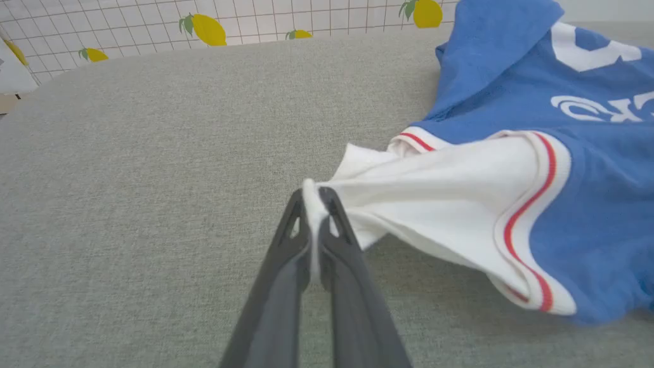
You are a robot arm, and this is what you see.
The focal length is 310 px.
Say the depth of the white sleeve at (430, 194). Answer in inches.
5.0 in from the camera.
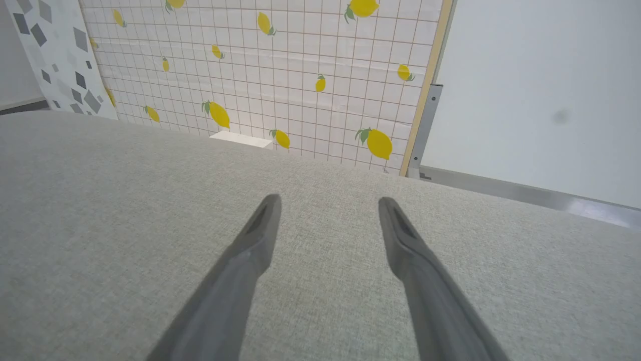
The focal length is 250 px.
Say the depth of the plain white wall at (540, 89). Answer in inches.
28.4 in from the camera.
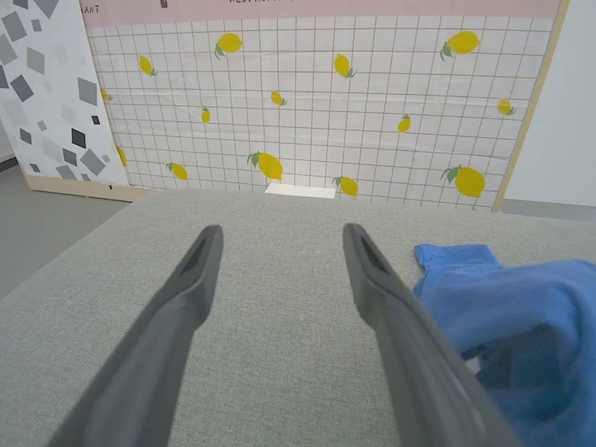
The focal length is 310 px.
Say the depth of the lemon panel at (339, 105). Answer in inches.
33.6 in from the camera.
